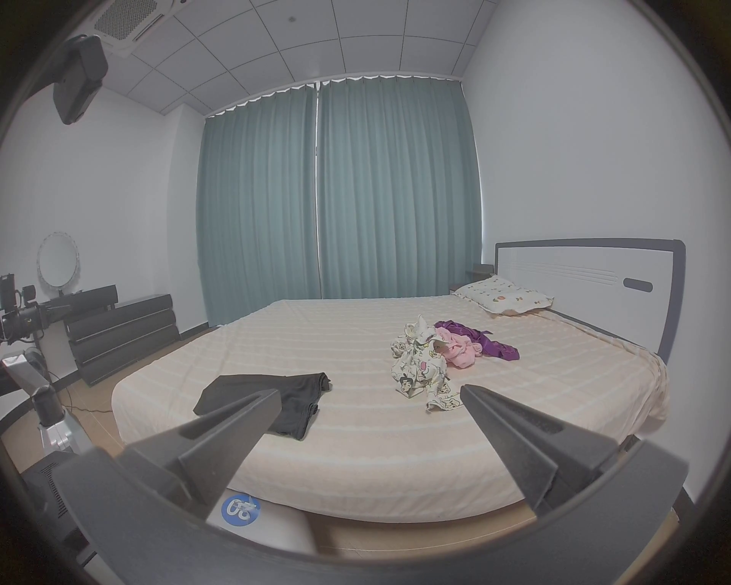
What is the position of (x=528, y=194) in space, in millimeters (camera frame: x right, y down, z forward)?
(1167, -705, 1064)

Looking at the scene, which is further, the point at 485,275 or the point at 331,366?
the point at 485,275

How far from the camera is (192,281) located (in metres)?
1.93

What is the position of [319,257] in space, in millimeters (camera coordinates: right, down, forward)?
(-465, -358, 1962)

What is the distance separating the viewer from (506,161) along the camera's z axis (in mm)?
1221

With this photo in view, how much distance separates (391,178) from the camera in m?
1.77

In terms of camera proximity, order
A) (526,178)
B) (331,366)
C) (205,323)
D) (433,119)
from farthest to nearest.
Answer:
1. (205,323)
2. (433,119)
3. (526,178)
4. (331,366)

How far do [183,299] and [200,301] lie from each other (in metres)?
0.26

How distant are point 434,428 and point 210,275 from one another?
2742mm

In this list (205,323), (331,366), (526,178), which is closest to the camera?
(331,366)

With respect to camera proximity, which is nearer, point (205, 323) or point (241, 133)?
point (241, 133)

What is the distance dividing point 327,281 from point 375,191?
3.339 feet

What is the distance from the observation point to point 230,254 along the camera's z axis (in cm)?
201.9

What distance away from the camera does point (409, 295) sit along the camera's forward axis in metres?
1.98

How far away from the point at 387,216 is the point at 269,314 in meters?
1.37

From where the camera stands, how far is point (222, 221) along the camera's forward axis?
6.379ft

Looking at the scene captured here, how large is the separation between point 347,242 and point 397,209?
0.59 m

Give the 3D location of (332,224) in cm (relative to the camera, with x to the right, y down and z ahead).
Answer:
(-31.9, -67.6, 189.3)

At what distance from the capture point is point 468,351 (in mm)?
592

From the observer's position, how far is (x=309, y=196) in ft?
6.07

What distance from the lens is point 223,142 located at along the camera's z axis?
5.722ft

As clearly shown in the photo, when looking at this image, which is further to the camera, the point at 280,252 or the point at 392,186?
the point at 280,252

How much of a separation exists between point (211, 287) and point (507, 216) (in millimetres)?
3253
